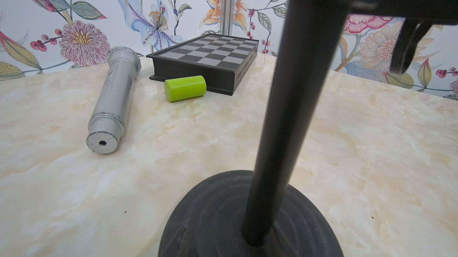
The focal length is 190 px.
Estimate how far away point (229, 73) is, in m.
0.299
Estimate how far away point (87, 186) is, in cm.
15.0
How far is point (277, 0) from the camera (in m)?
0.588
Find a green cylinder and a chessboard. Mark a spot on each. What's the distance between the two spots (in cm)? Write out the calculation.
Green cylinder: at (183, 88), depth ≈ 26.7 cm
Chessboard: at (218, 57), depth ≈ 35.2 cm
Offset in the image plane ≈ 8.7 cm
Depth offset = 35.2 - 26.7 = 8.5 cm
Distance = √(offset in the image plane² + depth offset²) = √(8.7² + 8.5²) = 12.2 cm
